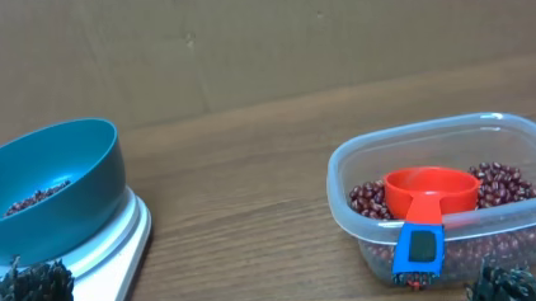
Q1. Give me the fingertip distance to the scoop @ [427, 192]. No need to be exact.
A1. 22 cm, roughly.

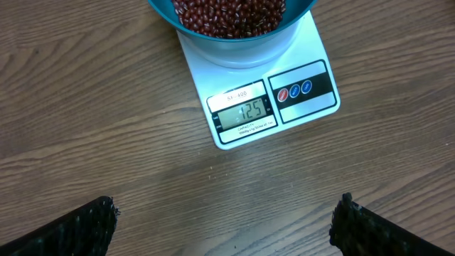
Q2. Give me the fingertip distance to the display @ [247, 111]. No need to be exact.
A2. 18 cm, roughly.

